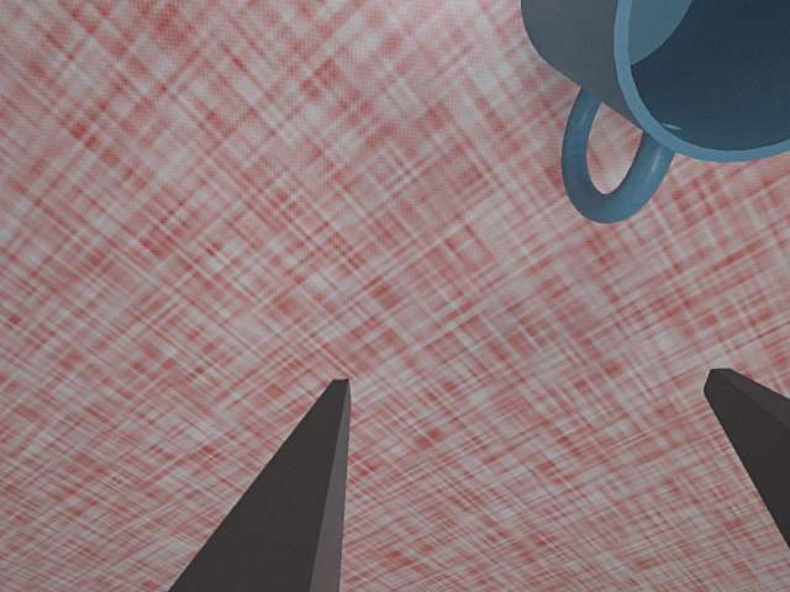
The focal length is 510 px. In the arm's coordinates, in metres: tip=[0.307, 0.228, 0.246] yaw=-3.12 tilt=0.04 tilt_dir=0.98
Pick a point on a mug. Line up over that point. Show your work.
Mug: pixel (678, 78)
Where the gripper would land: (466, 170)
Error right in the image ≈ 0.070 m
Error up in the image ≈ 0.046 m
Image right, in the arm's axes = (cos(yaw), sin(yaw)) = (cos(-3.12), sin(-3.12)) = (-1.000, -0.022)
Image up, in the arm's axes = (-sin(yaw), cos(yaw)) = (0.022, -1.000)
Move = error right × image right + error up × image up = 0.070 × (-1.000, -0.022) + 0.046 × (0.022, -1.000) = (-0.069, -0.048) m
Goal = tip + move = (0.307, 0.228) + (-0.069, -0.048) = (0.238, 0.180) m
Length of the move = √((-0.069)² + (-0.048)²) = 0.084 m
Lined up already (within 0.02 m)? 0.084 ≥ 0.02, so no
